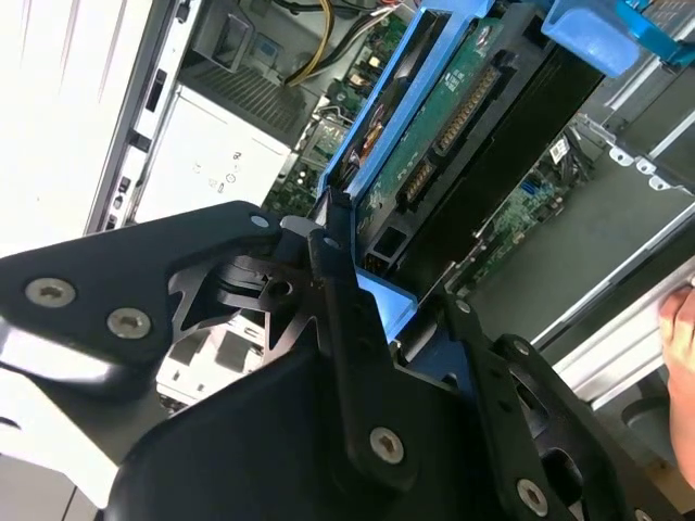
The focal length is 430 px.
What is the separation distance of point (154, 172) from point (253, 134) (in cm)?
7.6

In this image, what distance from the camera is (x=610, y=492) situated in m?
0.083

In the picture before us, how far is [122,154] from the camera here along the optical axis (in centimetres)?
27.7

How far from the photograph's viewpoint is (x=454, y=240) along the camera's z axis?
0.417 ft

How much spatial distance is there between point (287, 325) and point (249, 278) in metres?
0.015

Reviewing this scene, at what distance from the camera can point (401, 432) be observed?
6.7 cm

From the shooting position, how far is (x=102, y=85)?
42.4 centimetres

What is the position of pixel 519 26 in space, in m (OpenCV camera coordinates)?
(0.043, -0.058, 0.106)

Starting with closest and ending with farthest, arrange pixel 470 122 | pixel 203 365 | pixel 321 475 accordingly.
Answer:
1. pixel 321 475
2. pixel 470 122
3. pixel 203 365

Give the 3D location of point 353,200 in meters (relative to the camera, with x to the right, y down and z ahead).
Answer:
(0.003, -0.021, 0.156)

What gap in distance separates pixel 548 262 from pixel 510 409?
0.345 meters

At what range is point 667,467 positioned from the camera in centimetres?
185.5

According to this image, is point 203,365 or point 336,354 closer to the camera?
point 336,354

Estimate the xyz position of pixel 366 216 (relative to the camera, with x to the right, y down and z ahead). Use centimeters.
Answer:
(0.7, -1.4, 14.4)

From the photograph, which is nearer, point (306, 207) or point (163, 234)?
point (163, 234)

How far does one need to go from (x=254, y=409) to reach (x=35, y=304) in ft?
0.119

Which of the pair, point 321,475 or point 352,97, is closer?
point 321,475

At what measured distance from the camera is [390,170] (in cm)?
14.1

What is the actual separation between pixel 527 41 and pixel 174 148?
0.238 metres

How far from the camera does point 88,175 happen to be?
478 millimetres

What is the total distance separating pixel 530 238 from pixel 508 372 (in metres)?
0.383

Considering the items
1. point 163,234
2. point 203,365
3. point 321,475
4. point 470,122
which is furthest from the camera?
point 203,365

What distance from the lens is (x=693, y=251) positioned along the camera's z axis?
0.277 metres
